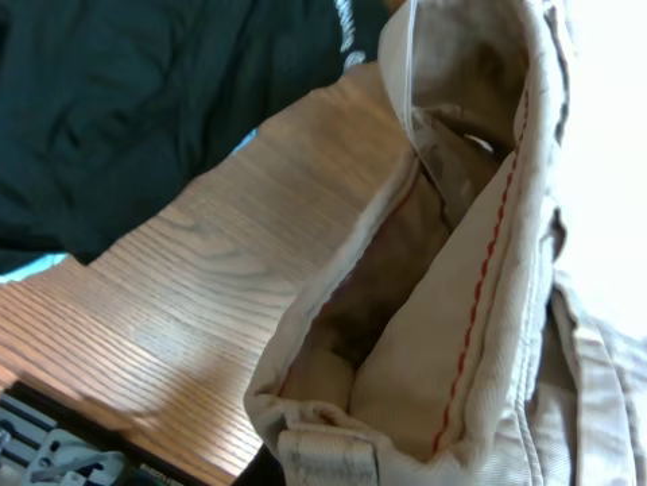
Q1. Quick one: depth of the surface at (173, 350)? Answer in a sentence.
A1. Its depth is about 385 millimeters.

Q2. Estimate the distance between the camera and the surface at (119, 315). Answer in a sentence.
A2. The surface at (119, 315) sits about 380 millimeters away.

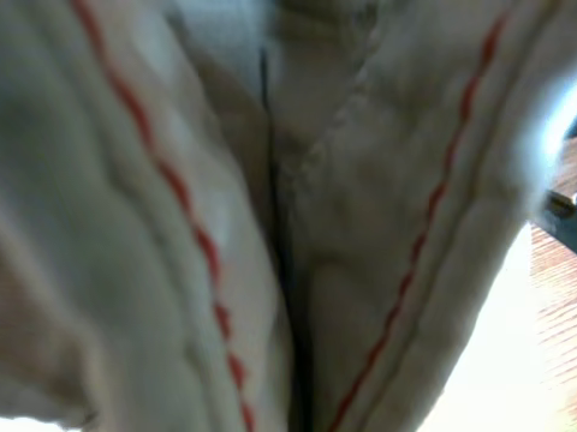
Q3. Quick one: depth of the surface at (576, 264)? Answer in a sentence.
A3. Its depth is about 268 millimeters.

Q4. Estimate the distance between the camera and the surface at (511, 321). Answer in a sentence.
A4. The surface at (511, 321) sits about 272 millimeters away.

